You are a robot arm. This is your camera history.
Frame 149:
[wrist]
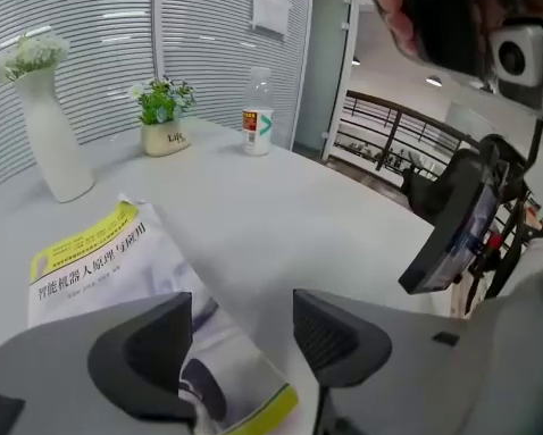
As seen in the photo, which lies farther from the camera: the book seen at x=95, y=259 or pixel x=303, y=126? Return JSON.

{"estimate": "pixel x=303, y=126"}

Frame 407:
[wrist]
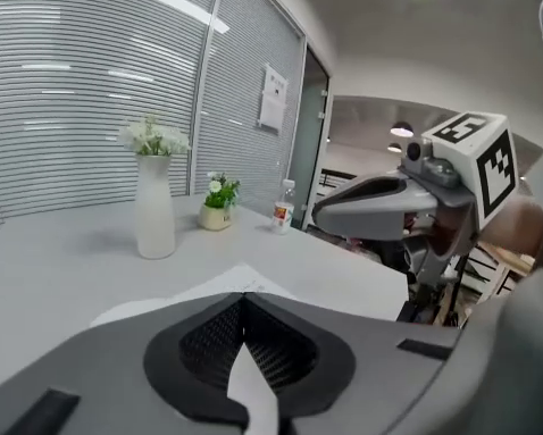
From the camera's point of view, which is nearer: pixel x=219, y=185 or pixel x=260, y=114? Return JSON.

{"estimate": "pixel x=219, y=185"}

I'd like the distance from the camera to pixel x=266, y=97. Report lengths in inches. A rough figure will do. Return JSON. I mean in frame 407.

{"estimate_in": 46}

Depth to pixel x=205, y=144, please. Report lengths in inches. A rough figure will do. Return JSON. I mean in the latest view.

{"estimate_in": 36}

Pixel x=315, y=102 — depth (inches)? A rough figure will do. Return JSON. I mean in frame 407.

{"estimate_in": 90}

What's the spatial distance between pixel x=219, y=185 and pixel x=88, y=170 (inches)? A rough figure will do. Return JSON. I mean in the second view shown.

{"estimate_in": 24}

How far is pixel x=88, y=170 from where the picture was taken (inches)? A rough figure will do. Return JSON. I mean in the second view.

{"estimate_in": 18}

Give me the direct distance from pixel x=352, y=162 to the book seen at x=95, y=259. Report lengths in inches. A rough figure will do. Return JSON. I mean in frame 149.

{"estimate_in": 105}

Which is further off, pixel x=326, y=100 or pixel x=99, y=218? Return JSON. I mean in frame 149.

{"estimate": "pixel x=326, y=100"}

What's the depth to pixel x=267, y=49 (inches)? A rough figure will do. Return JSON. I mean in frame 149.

{"estimate_in": 33}

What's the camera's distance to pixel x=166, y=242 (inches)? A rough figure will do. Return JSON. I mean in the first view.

{"estimate_in": 6}

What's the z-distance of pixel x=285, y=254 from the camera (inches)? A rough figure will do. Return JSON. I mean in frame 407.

{"estimate_in": 20}

